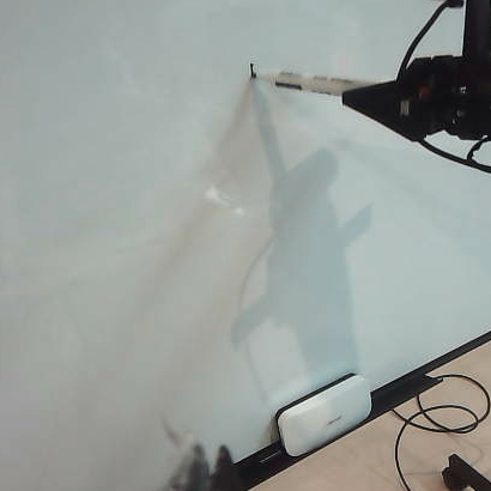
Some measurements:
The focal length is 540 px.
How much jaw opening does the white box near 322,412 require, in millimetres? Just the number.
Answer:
65
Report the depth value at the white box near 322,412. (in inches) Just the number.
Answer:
26.3
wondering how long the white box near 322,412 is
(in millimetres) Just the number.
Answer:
132
